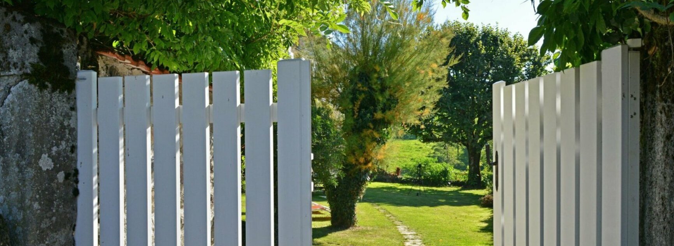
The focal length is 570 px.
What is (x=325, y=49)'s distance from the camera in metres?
13.0

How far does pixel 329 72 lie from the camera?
12.9 metres

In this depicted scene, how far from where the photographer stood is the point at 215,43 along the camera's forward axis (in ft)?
12.3

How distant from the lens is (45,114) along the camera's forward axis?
2654mm

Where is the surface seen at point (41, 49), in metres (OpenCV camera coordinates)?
(-1.35, -0.34, 2.65)

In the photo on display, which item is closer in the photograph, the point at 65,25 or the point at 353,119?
the point at 65,25

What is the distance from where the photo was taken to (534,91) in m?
2.70

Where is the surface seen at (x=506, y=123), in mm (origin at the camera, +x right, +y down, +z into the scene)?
(976, 3, 3287)

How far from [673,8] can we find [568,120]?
2.49ft

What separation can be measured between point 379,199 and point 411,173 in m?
5.37

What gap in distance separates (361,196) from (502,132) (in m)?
9.75

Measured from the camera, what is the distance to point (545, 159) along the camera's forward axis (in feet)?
8.41

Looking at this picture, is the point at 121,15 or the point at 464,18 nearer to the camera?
the point at 121,15

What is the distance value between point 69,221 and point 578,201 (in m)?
2.31

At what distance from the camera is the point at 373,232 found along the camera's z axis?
1195 cm

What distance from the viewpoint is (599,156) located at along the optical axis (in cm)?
208

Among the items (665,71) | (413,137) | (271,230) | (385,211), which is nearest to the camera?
(665,71)

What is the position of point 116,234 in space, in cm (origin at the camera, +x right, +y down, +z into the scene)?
(-105, 53, 276)

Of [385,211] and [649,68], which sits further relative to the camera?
[385,211]

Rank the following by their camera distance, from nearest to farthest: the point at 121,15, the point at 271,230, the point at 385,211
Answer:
the point at 271,230 → the point at 121,15 → the point at 385,211

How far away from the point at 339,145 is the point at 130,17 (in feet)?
28.0

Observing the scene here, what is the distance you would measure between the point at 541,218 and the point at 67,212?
2.25 m

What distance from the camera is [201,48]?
3526mm
